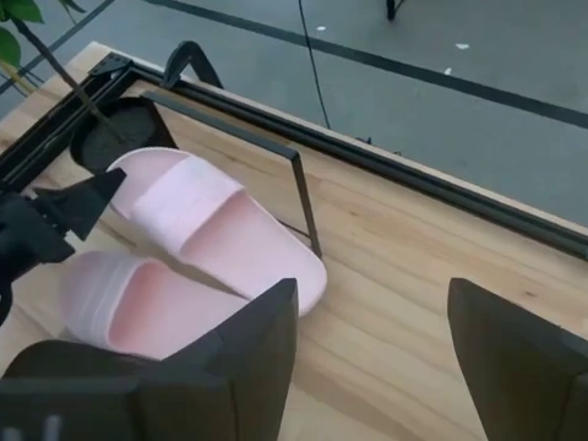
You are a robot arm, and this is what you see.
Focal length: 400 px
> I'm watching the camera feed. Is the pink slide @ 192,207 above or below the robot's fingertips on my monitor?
above
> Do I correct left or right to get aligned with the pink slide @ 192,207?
left
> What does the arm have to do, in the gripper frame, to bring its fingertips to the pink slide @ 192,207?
164 mm to the left / 74 mm down / 294 mm forward
